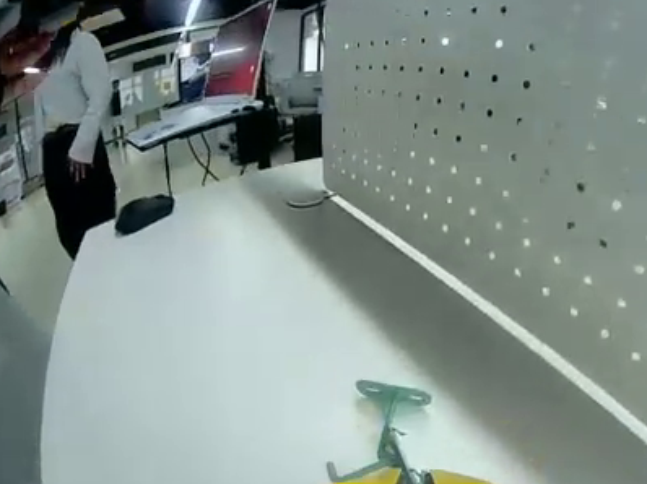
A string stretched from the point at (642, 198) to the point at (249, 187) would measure 51.1 cm.
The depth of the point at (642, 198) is 11.7 cm.
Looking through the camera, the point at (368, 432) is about 16.9 cm away.
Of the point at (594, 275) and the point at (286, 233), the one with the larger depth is the point at (286, 233).
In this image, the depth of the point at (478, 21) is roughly 18.5 cm.
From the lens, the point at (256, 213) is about 44.8 cm away.
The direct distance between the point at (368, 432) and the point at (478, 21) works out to 27.4 cm.
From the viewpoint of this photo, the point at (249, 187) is 54.3 cm away.
